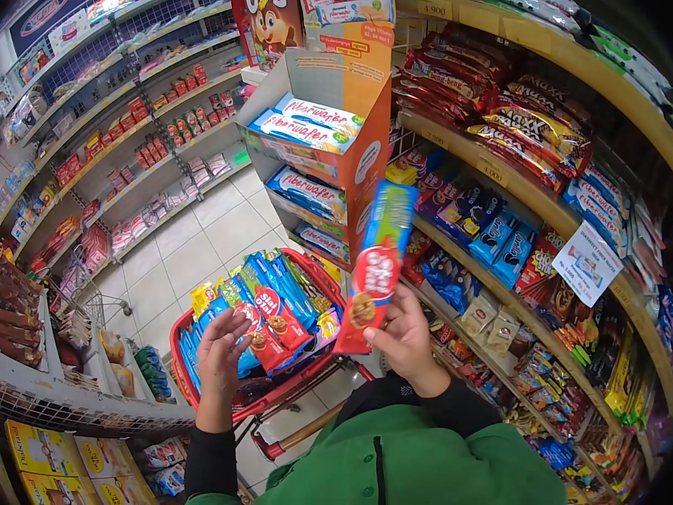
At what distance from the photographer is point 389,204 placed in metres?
0.262

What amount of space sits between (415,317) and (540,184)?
0.786ft

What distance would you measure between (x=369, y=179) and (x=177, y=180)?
1.895 metres

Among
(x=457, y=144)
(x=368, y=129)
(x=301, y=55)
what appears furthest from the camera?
(x=457, y=144)

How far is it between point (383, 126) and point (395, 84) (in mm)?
165

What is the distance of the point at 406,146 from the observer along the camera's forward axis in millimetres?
512

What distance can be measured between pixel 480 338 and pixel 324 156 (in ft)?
2.041

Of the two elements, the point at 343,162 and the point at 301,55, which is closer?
the point at 343,162

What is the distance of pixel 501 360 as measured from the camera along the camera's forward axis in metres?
0.541

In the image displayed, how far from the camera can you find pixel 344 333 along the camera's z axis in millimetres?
267

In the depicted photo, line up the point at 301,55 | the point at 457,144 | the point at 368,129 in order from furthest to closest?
the point at 457,144
the point at 301,55
the point at 368,129

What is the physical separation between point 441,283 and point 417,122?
0.381m

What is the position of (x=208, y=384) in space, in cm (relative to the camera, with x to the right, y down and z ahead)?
(-15.4, 16.2, 25.8)

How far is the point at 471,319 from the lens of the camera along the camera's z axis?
58.9 centimetres

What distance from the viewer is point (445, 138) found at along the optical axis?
13.51 inches

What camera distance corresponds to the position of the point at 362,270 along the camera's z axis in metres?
0.263

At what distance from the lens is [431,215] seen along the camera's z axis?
0.495 meters

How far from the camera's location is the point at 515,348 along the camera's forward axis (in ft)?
1.764

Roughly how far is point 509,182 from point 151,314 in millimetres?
1664

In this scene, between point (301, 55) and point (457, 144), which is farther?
point (457, 144)

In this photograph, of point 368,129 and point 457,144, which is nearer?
point 368,129

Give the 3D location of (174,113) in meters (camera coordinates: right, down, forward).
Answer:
(-1.109, -0.975, 1.341)

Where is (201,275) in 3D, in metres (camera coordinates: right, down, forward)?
(-0.792, 0.136, 1.374)
